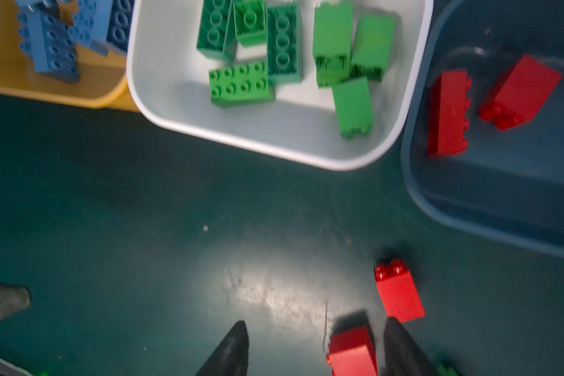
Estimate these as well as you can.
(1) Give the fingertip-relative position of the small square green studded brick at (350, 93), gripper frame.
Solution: 3.8 cm right, 6.8 cm up and 16.4 cm forward
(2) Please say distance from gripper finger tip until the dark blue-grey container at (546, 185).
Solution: 25.2 cm
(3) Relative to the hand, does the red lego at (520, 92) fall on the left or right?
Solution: right
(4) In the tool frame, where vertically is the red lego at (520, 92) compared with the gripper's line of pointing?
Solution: 7.1 cm up
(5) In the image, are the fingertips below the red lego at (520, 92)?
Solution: yes
